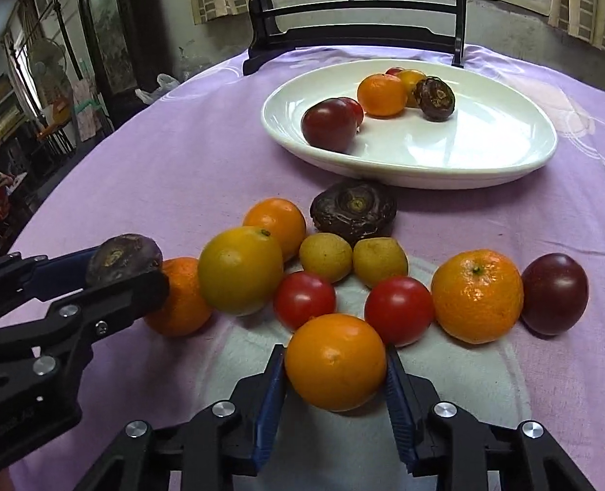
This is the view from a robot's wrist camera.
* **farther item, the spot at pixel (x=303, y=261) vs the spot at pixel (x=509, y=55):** spot at pixel (x=509, y=55)
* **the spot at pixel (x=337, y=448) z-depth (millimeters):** 99
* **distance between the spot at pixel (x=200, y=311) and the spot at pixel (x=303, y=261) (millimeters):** 56
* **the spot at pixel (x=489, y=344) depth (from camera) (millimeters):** 113
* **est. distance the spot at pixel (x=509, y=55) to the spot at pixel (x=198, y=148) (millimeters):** 1041
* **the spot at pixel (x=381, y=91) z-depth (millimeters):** 230
